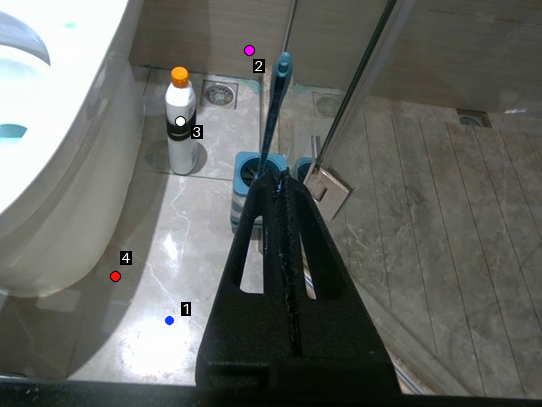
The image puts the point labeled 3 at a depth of 71.2 cm.
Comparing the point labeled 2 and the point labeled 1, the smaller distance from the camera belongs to the point labeled 1.
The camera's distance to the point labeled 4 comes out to 71.5 cm.
